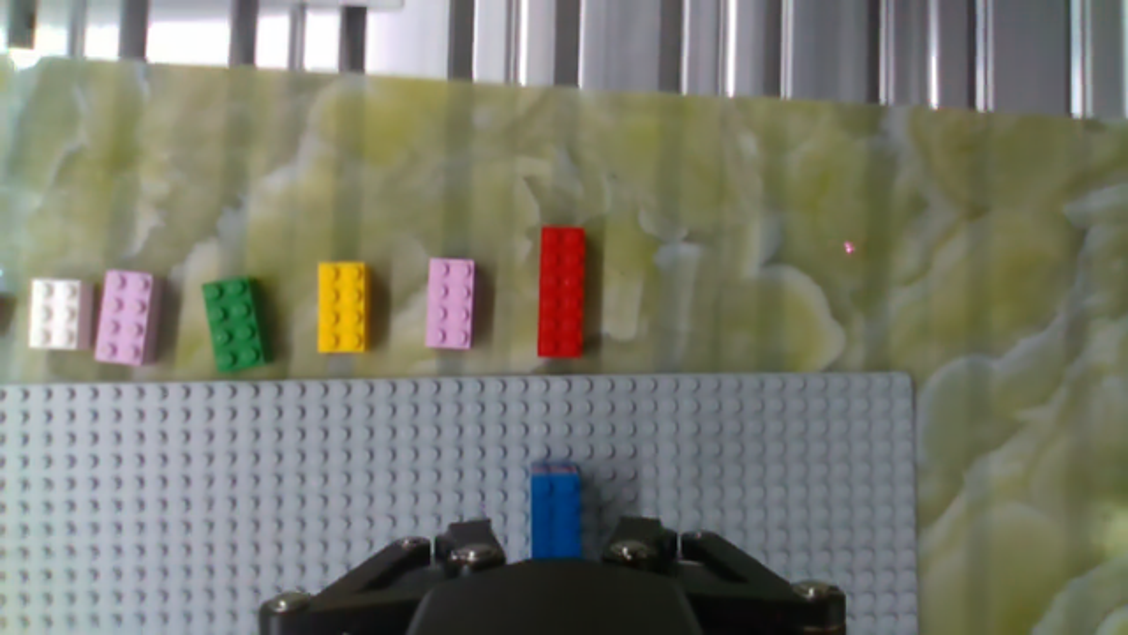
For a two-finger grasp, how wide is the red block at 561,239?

It's about 1.5 centimeters across.

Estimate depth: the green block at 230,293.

Maybe 27.6 centimeters.

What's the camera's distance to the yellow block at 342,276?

Around 27.8 centimeters.

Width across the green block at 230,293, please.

About 1.7 centimeters across.

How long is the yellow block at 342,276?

Probably 3.1 centimeters.

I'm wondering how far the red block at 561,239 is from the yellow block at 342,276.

Roughly 7.7 centimeters.

